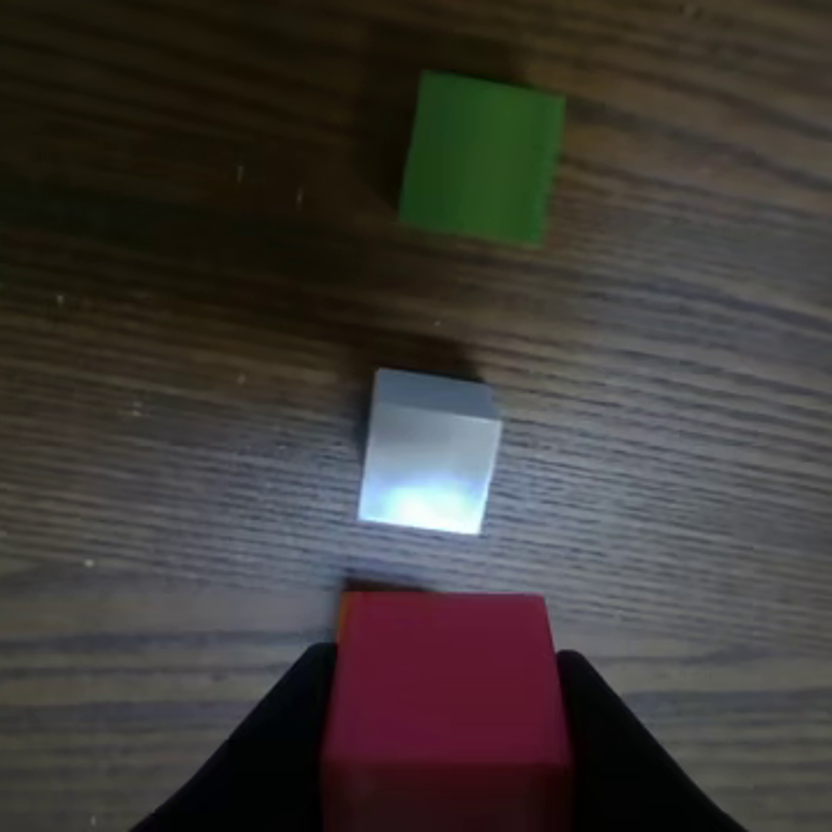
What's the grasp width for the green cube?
26 mm.

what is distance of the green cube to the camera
132 mm.

